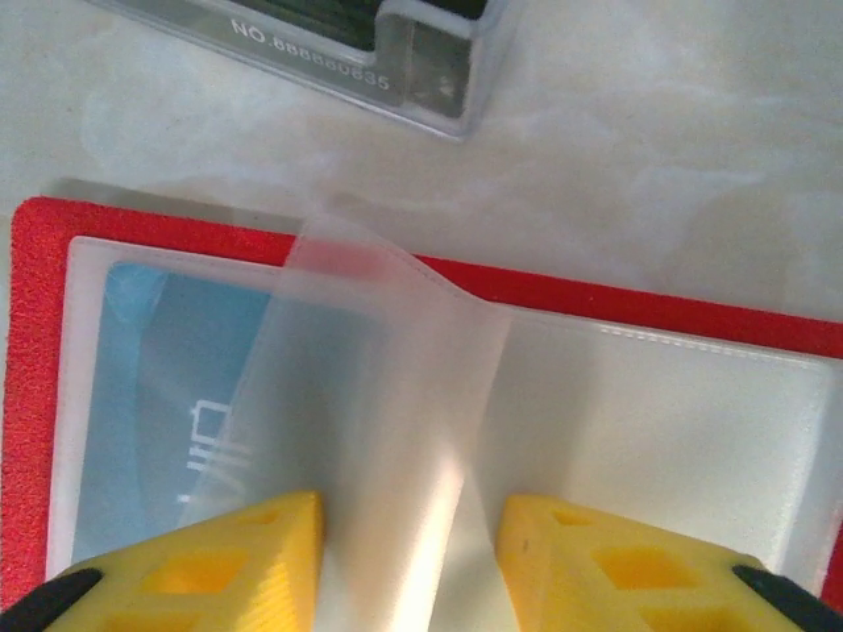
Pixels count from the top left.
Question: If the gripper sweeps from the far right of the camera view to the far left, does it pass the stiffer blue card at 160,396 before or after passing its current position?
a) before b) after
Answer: b

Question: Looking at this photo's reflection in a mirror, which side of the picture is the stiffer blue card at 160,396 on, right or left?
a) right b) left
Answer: a

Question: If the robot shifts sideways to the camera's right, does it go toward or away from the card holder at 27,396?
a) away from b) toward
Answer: a

